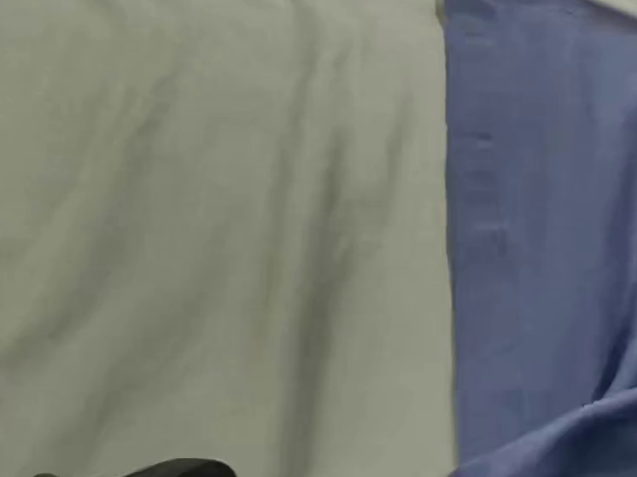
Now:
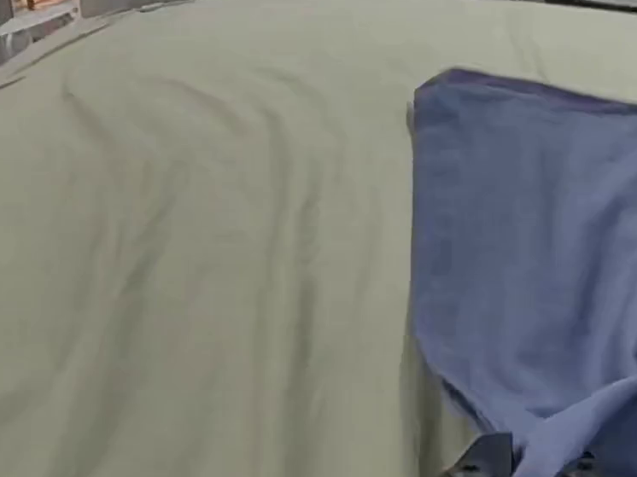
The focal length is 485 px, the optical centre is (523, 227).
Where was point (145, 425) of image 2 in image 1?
[143, 274]
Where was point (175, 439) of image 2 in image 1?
[178, 288]
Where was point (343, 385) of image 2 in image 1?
[375, 237]
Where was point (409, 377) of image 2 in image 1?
[450, 232]
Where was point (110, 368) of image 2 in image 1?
[108, 217]
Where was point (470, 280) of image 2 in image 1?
[510, 149]
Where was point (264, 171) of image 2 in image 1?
[287, 41]
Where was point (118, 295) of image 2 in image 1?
[122, 147]
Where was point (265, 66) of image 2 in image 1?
out of view
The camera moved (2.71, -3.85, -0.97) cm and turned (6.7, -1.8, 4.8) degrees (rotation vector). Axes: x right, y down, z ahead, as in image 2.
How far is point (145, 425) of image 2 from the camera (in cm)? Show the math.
Same point in image 1: (143, 274)
Lens distortion: too large to triangulate
Depth ≈ 15.3 cm
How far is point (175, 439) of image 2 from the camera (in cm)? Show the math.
Same point in image 1: (178, 288)
Lens distortion: too large to triangulate
Depth ≈ 15.4 cm
